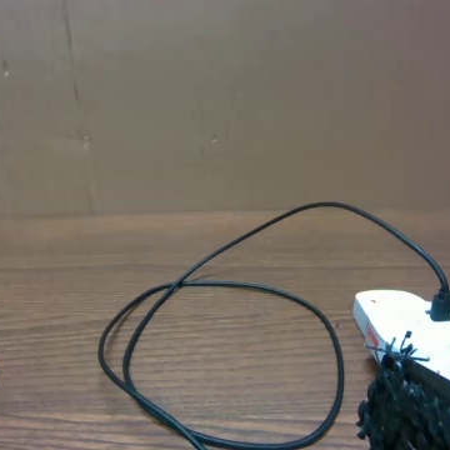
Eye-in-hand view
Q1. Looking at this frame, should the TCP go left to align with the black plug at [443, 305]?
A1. No.

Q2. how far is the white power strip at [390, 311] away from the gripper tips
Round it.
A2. 28 cm.

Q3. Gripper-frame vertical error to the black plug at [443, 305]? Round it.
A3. Down 10 cm.

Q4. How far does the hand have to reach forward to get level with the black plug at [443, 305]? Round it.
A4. 17 cm.

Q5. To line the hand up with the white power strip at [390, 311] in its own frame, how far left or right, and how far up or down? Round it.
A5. Right 16 cm, down 12 cm.

